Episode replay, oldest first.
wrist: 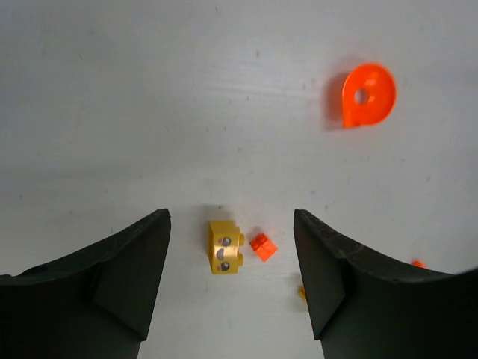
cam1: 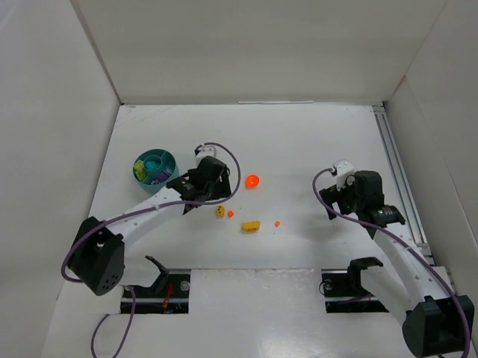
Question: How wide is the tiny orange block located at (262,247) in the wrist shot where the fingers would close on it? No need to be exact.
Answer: 2 cm.

